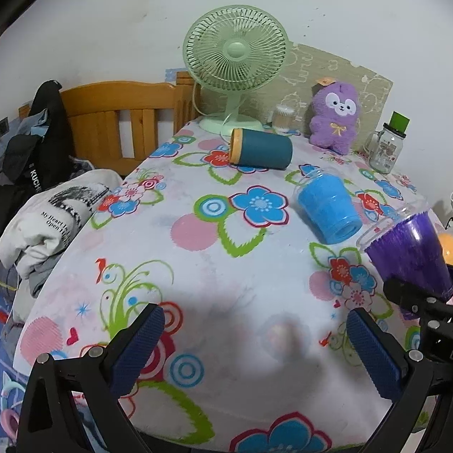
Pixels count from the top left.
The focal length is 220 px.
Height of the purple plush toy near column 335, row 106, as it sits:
182 mm
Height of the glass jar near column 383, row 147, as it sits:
131 mm
